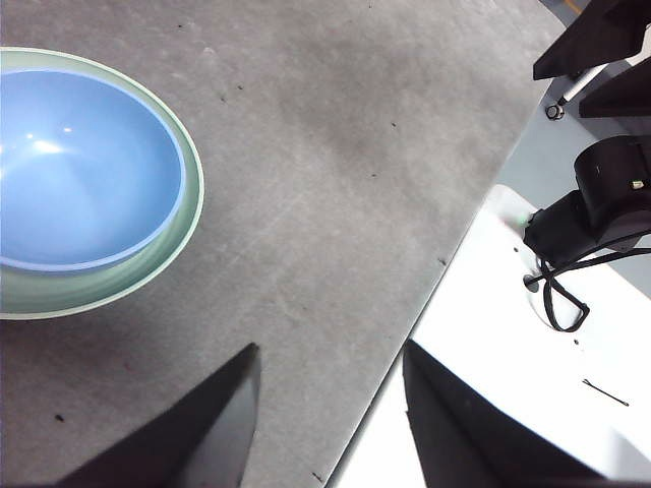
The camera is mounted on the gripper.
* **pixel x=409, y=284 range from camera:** 40 centimetres
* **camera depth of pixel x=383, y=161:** 46 centimetres
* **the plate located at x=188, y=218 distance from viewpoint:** 30 centimetres
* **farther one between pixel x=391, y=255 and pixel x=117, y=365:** pixel x=391, y=255
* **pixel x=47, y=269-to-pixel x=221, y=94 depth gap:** 16 centimetres
